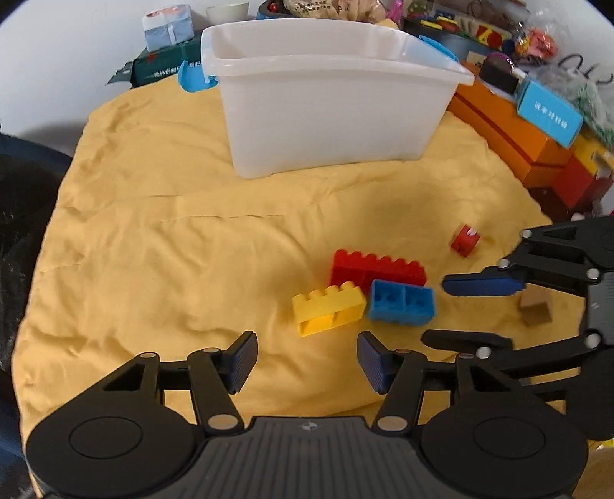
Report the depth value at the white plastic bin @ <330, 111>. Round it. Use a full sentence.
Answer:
The camera sees the white plastic bin @ <330, 111> at a depth of 0.24 metres.
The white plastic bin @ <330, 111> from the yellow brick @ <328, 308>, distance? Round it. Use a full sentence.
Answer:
The yellow brick @ <328, 308> lies at a distance from the white plastic bin @ <330, 111> of about 0.18 metres.
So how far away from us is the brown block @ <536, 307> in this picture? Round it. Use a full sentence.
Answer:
The image puts the brown block @ <536, 307> at a depth of 0.20 metres.
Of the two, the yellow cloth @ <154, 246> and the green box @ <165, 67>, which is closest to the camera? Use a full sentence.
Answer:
Depth-wise, of the yellow cloth @ <154, 246> and the green box @ <165, 67>, the nearer is the yellow cloth.
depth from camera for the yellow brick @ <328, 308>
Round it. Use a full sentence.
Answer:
The distance from the camera to the yellow brick @ <328, 308> is 0.19 metres.
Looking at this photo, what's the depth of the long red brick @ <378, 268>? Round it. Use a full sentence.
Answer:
Measured from the camera, the long red brick @ <378, 268> is 0.21 metres away.
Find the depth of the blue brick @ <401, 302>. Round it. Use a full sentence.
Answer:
The image puts the blue brick @ <401, 302> at a depth of 0.20 metres.
